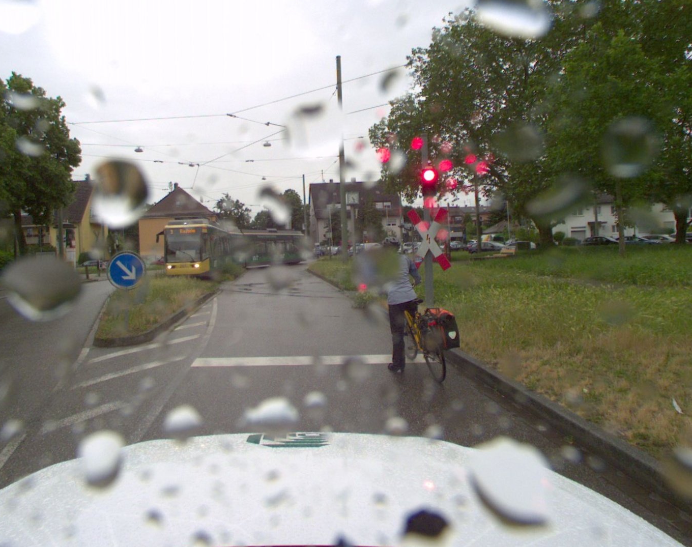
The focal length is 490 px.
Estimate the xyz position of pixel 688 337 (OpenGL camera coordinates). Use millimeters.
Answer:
(4199, -758, -6904)

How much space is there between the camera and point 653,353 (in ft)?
20.4

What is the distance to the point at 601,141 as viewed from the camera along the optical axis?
21236 millimetres

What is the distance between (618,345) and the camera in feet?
21.8

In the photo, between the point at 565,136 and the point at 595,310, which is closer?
the point at 595,310

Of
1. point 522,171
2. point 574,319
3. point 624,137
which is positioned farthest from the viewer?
point 522,171

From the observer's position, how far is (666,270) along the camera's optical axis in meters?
14.9

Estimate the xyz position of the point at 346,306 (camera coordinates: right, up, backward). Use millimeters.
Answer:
(-102, -778, -12357)

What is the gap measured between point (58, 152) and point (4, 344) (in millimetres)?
24923

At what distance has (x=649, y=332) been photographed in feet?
22.4

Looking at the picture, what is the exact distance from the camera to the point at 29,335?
7611 millimetres

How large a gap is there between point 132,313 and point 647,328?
895 cm

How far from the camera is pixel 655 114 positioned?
21.3 meters

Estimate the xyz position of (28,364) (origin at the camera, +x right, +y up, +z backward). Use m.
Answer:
(-4.82, -1.35, -6.94)

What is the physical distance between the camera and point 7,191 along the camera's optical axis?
77.1ft

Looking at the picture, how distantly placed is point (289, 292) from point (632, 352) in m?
11.9

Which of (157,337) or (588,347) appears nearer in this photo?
(588,347)

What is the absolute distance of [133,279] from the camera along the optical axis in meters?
8.41

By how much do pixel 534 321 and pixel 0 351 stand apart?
830 cm

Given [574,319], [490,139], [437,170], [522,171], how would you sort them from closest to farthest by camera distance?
[574,319]
[522,171]
[490,139]
[437,170]

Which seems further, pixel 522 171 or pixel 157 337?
pixel 522 171

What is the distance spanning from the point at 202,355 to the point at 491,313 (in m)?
4.90

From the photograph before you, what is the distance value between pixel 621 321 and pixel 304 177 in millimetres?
64499
